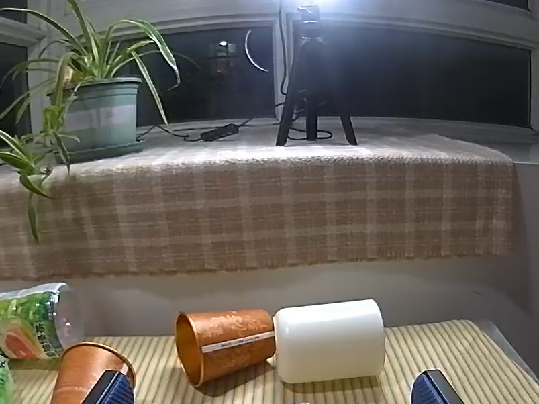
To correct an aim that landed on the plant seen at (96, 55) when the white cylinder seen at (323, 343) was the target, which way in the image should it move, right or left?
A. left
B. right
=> B. right
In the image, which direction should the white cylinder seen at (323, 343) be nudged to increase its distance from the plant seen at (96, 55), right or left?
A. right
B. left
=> A. right
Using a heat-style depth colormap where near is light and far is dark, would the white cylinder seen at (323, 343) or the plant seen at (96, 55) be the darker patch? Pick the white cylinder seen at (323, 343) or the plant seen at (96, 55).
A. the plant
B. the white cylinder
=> A. the plant
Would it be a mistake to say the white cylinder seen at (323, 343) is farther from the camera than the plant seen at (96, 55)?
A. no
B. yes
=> B. yes
